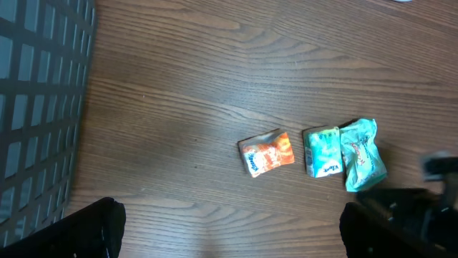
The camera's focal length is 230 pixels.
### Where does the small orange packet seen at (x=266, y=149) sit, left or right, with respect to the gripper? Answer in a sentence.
The side of the gripper that the small orange packet seen at (x=266, y=149) is on is the right.

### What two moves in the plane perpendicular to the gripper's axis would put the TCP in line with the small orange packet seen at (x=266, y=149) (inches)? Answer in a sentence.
The sideways and vertical offset from the gripper's axis to the small orange packet seen at (x=266, y=149) is 2.1 inches right and 4.1 inches down.

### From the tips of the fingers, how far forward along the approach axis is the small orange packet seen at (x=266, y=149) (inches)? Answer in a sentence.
The along-axis distance from the fingertips to the small orange packet seen at (x=266, y=149) works out to 8.8 inches.

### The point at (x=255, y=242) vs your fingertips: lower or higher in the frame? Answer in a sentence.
In the frame, the point at (x=255, y=242) appears lower than the fingertips.

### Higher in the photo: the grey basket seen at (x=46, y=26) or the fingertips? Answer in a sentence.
In the photo, the grey basket seen at (x=46, y=26) appears higher than the fingertips.

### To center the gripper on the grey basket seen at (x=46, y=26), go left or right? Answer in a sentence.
Relative to the gripper, the grey basket seen at (x=46, y=26) is on the left.

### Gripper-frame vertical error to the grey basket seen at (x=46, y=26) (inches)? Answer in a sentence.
The up/down offset of the grey basket seen at (x=46, y=26) from the tool axis, in the tool frame, is 2.6 inches up.

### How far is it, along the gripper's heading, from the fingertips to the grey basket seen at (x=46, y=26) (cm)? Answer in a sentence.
Along the tool axis, the grey basket seen at (x=46, y=26) sits beyond the tool tip by 13.2 centimetres.

